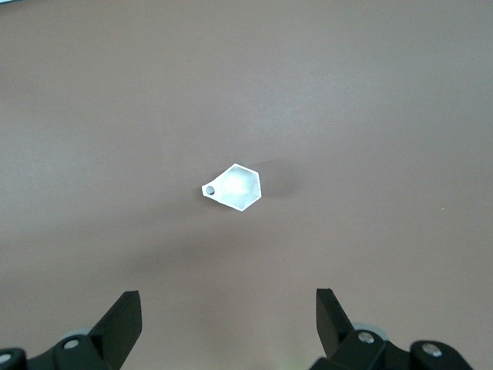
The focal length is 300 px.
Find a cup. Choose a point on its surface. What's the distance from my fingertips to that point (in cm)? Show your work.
Where the fingertips would meet: pixel (228, 294), depth ≈ 16.4 cm
Cup: pixel (235, 188), depth ≈ 62.1 cm
Forward = object depth − fingertip depth = 62.1 − 16.4 = 45.7 cm
Right of the fingertips ≈ -1.7 cm
Down from the fingertips ≈ -5.5 cm
Straight-line distance = √(forward² + right² + down²) = √(45.7² + (-1.7)² + (-5.5)²) = 46.1 cm
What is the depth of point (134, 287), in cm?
67.3
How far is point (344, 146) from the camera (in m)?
0.62
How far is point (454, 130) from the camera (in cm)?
60.5
